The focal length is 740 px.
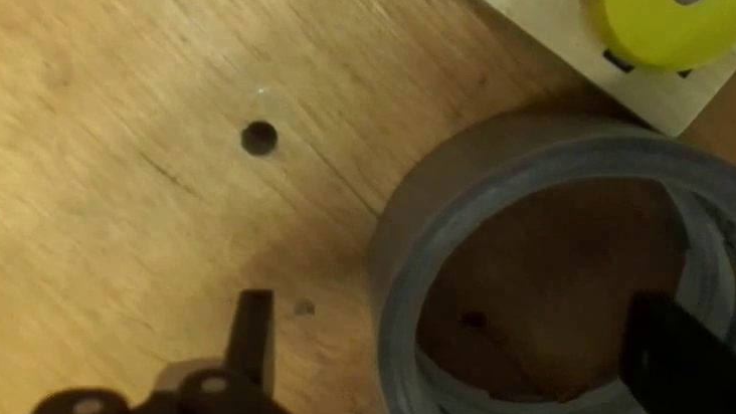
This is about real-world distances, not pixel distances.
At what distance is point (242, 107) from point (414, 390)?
3.32 inches

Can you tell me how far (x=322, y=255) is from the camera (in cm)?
20.2

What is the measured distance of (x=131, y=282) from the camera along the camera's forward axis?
0.202 metres

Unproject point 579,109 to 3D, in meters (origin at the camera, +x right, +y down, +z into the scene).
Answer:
(0.054, -0.025, 0.194)

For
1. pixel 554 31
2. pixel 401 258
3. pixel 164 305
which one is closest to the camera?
pixel 401 258

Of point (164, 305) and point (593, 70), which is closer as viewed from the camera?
point (593, 70)

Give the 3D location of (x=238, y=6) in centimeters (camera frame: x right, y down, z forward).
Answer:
(-3.3, -5.1, 18.5)

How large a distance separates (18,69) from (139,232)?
0.173 feet

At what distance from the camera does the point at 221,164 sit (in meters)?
0.195

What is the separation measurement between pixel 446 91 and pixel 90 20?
0.305 feet

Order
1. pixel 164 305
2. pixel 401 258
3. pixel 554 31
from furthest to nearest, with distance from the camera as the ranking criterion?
1. pixel 164 305
2. pixel 554 31
3. pixel 401 258

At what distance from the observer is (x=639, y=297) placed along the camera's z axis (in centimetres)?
16.1

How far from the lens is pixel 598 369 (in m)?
0.212

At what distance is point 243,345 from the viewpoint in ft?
0.431

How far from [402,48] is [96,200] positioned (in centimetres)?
9.1

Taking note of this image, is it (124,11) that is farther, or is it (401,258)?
(124,11)

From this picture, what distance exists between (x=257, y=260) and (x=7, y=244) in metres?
0.070

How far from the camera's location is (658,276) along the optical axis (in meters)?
0.206

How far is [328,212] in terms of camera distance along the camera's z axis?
0.199 m

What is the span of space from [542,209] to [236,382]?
110 mm

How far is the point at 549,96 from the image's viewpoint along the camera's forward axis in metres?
0.194

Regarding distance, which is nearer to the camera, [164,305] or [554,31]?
[554,31]

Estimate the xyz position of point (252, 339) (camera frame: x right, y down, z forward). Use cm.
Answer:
(-2.1, 2.4, 13.4)
